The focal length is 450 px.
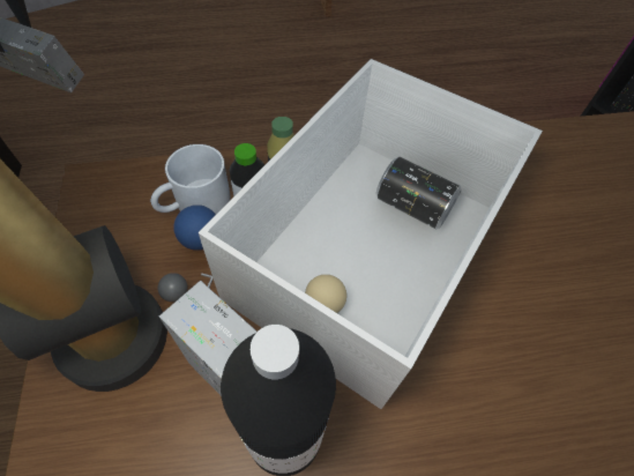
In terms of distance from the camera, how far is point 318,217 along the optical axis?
707 millimetres

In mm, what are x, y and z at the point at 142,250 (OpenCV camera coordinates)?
(-263, 18, 665)

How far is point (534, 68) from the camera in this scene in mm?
2448

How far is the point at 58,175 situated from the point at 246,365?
1.977 meters

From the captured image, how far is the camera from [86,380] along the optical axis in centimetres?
52.5

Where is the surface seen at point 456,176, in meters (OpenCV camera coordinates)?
(0.225, -0.100, 0.723)

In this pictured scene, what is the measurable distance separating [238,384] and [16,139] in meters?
2.240

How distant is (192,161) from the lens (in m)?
0.698

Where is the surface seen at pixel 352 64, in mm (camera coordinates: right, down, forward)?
(193, -944, 2412)

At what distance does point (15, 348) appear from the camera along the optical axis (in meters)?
0.416

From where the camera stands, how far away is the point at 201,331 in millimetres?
438

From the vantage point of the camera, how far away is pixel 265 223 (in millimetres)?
613

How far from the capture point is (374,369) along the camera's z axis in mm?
470

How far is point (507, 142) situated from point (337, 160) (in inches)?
10.17

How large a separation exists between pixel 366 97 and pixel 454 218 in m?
0.239

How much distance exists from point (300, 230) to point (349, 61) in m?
1.983

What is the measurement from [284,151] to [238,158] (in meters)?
0.087

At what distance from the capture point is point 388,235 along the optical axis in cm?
69.5
